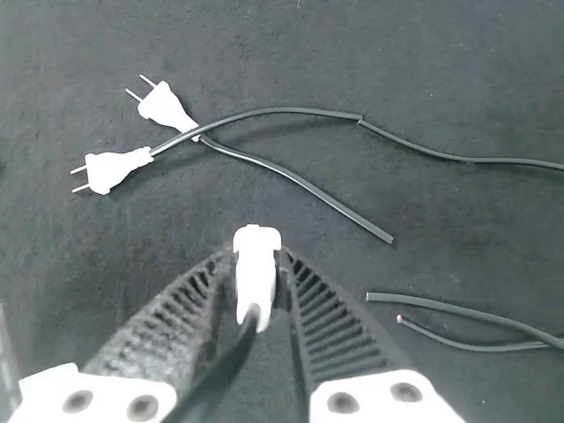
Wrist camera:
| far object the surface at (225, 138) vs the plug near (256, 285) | the surface at (225, 138) |
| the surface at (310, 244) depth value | 8.9 inches |
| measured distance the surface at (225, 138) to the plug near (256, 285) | 5.6 inches |
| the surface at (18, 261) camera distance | 9.3 inches |
